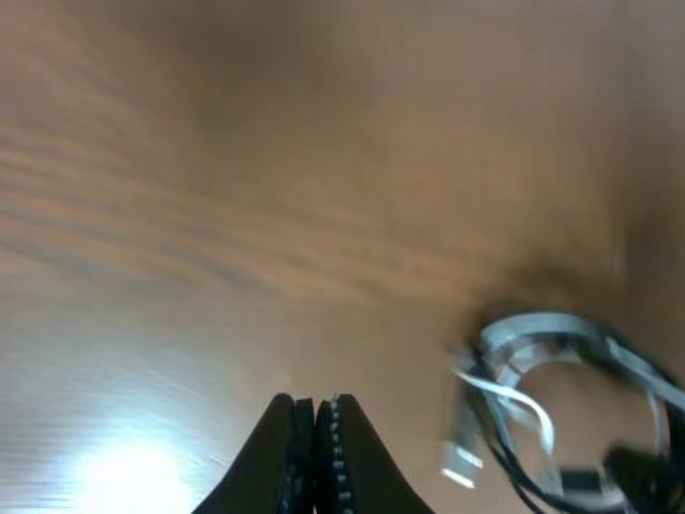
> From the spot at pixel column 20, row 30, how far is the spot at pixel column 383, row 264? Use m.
0.243 m.
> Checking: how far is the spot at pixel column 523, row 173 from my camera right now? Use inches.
13.9 in.
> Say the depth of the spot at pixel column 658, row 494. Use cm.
26.5 cm.
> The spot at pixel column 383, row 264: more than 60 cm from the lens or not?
No.
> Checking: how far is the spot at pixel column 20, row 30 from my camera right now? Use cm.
22.9 cm.
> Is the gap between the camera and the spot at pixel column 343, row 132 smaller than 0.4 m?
Yes.
